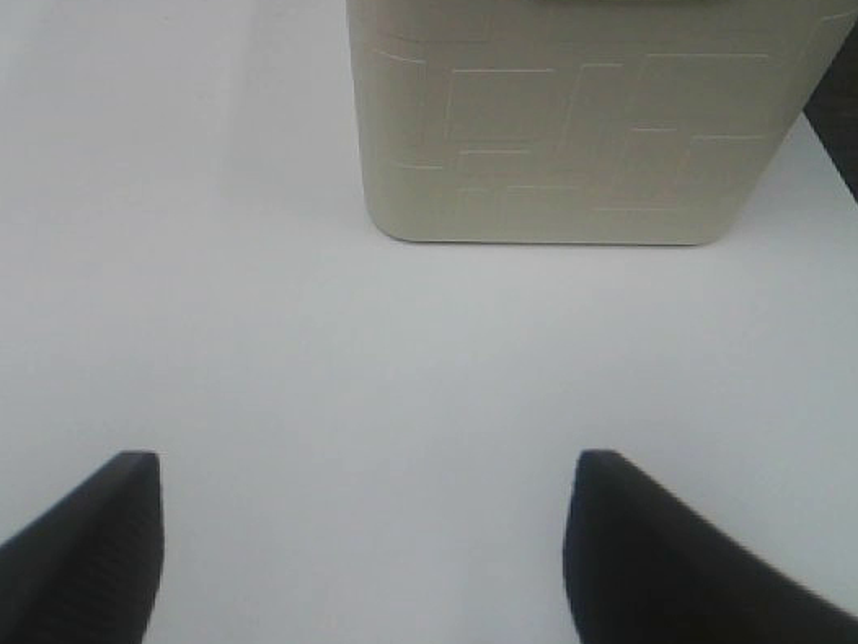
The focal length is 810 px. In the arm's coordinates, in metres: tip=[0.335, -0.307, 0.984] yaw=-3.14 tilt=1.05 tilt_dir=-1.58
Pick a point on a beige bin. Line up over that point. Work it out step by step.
Beige bin: pixel (594, 98)
Spot straight below the gripper: below the image
Error right in the image: about 0.112 m
Error up in the image: about 0.257 m
Image right, in the arm's axes = (cos(yaw), sin(yaw)) = (cos(-3.14), sin(-3.14)) = (-1.000, -0.002)
Image up, in the arm's axes = (-sin(yaw), cos(yaw)) = (0.002, -1.000)
Move = error right * image right + error up * image up = 0.112 * (-1.000, -0.002) + 0.257 * (0.002, -1.000) = (-0.111, -0.257) m
Goal = tip + move = (0.335, -0.307) + (-0.111, -0.257) = (0.224, -0.564) m
Length of the move = sqrt((-0.111)^2 + (-0.257)^2) = 0.280 m
Lined up to begin with (within 0.02 m)? 0.280 >= 0.02, so no
